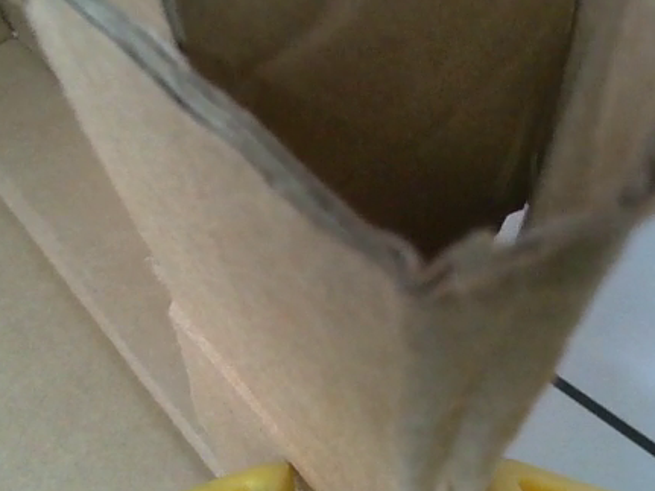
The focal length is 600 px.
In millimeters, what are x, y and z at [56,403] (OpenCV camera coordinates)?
(-86, 50, 194)

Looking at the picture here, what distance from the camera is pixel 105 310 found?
0.213 meters

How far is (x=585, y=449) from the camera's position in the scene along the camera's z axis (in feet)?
0.551

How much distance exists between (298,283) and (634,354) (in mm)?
165

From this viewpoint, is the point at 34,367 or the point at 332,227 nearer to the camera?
the point at 332,227

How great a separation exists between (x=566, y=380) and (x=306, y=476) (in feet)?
0.397

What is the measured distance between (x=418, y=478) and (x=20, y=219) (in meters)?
0.222

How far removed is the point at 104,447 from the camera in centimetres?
18.4

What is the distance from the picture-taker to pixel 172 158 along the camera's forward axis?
0.198 ft

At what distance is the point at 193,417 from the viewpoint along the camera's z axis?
18.7cm

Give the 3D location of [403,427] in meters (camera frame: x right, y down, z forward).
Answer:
(0.007, 0.017, 0.056)

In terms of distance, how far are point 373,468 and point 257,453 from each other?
0.043 m

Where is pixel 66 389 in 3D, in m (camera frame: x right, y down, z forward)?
(-0.084, 0.047, 0.197)

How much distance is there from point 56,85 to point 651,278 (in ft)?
0.858

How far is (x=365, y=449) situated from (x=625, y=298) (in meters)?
0.162

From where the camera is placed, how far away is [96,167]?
0.252 m

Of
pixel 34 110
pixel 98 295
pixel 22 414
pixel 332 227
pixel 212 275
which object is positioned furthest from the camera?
pixel 34 110

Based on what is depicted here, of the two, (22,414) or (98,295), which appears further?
(98,295)

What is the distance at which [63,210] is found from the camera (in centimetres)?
24.1

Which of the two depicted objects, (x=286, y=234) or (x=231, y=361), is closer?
(x=286, y=234)

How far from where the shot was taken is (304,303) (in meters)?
0.056

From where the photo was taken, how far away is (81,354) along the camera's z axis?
0.203m

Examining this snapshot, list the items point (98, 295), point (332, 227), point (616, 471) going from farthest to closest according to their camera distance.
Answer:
point (98, 295), point (616, 471), point (332, 227)
